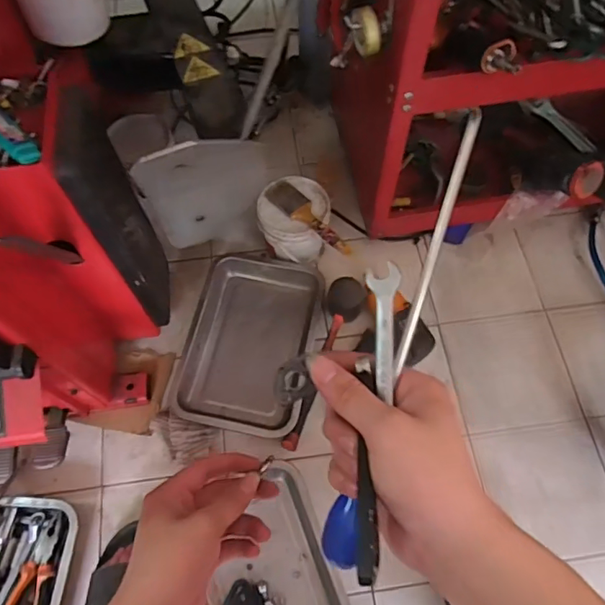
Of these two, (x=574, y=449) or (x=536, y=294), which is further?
(x=536, y=294)

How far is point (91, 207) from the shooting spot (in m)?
0.553

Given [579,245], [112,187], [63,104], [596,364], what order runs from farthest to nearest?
[579,245] → [596,364] → [112,187] → [63,104]

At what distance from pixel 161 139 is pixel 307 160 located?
1.032 feet

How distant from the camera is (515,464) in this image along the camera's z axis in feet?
2.737

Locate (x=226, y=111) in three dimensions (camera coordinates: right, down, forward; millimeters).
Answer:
(-105, -264, 709)

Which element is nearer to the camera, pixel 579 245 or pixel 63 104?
pixel 63 104

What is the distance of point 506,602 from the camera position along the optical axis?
24.6 centimetres

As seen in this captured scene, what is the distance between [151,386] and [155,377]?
0.68 inches

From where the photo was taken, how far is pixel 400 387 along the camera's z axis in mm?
307

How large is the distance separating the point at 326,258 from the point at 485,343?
0.328m

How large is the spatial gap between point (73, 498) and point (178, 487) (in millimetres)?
515

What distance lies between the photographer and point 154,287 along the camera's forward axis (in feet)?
2.563

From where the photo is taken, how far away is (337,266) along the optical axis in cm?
97.0

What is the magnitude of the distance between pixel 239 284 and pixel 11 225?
444 mm

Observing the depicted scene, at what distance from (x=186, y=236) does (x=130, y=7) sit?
95.8 centimetres

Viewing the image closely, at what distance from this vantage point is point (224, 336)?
3.004 ft

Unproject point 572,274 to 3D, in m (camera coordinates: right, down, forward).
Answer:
(0.520, -0.053, 0.984)

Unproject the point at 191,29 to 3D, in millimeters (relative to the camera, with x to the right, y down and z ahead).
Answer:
(-170, -416, 782)

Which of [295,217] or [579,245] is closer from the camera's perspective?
[295,217]

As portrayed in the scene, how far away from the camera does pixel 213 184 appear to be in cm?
70.1

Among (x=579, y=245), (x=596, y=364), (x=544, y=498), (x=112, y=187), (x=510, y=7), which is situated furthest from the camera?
(x=579, y=245)

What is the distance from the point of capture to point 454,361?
90.8 centimetres
